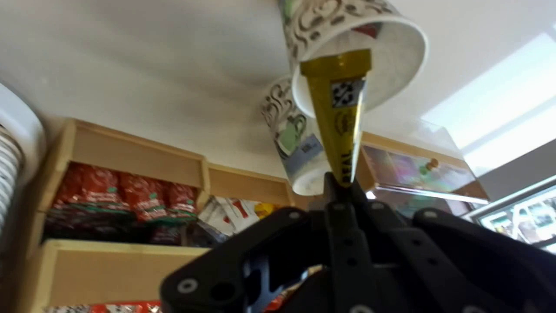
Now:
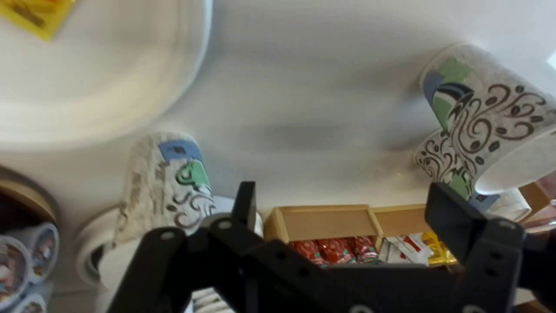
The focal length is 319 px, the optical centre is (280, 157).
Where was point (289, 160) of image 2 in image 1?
[86, 39]
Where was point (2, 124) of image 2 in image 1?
out of view
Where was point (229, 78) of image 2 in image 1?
out of view
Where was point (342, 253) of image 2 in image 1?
[148, 196]
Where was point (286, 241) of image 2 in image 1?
[64, 158]
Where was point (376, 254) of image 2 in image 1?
[194, 209]
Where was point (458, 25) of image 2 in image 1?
out of view
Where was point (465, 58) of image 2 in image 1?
out of view
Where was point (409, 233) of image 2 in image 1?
[242, 199]
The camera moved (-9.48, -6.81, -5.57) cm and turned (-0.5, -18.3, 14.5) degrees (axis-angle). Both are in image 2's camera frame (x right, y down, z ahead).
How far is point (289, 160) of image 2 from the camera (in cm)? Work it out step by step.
Same point in image 1: (86, 39)
Lens distortion: small
With the camera's turn undone = (86, 39) rotated by (0.5, 18.3, -14.5) degrees = (186, 86)
Disparity in x = 186 − 289 = -103 px
Pixels from centre = 186 − 280 = -94 px
Depth = (focal length × move right − pixels from centre × move ahead) ÷ disparity = (319 × (-9.48) − (-94) × (-5.57)) ÷ (-103) = (-3024.12 − 523.58) ÷ (-103) = -3547.7 ÷ (-103) = 34.4 cm
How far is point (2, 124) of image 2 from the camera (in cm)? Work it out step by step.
Same point in image 1: out of view, so can't triangulate
Estimated depth ≈ 22.0 cm
